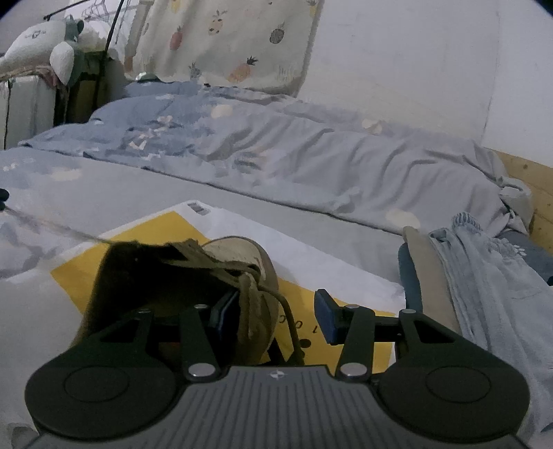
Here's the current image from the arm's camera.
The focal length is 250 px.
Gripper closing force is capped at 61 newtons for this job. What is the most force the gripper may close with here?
61 newtons
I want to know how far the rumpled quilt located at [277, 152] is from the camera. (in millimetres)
745
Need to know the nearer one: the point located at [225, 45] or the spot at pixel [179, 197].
spot at pixel [179, 197]
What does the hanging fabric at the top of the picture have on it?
It is pale with scattered orange and brown printed shapes.
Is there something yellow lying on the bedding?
Yes, there is.
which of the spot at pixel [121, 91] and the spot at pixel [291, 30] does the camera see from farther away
spot at pixel [121, 91]
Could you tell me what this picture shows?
A black gripper is in front of a dark, strappy item resting on a pale bed, with yellow and white material beneath it, a blue-grey cloth to the right and a pale wall behind.
